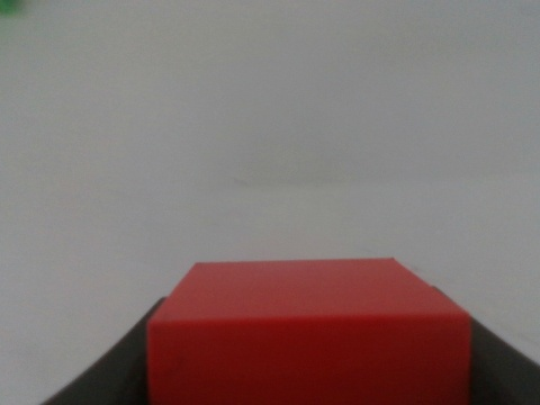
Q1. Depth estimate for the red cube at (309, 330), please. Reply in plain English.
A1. The estimated depth of the red cube at (309, 330) from the camera is 3.5 inches.

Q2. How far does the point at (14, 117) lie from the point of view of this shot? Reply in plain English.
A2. In camera coordinates, the point at (14, 117) has a depth of 8.1 inches.

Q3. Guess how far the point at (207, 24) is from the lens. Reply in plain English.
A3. The range from the camera to the point at (207, 24) is 8.1 inches.

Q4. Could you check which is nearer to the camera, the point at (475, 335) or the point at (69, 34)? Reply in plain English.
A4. For the point at (475, 335) versus the point at (69, 34), closer to the camera is the point at (475, 335).

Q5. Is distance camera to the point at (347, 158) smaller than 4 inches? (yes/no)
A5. No.

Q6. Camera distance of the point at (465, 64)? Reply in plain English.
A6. From where the picture was taken, the point at (465, 64) is about 8.1 inches away.

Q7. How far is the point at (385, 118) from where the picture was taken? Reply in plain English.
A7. The scene depth at the point at (385, 118) is 8.1 inches.

